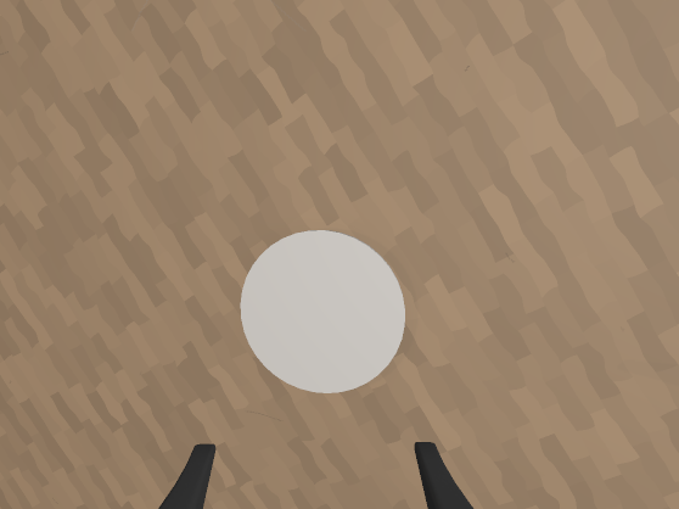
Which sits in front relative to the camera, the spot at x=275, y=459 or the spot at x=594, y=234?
The spot at x=594, y=234

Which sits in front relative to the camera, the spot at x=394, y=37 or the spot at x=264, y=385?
The spot at x=394, y=37

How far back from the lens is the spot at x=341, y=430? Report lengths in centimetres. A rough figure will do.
Approx. 22 cm

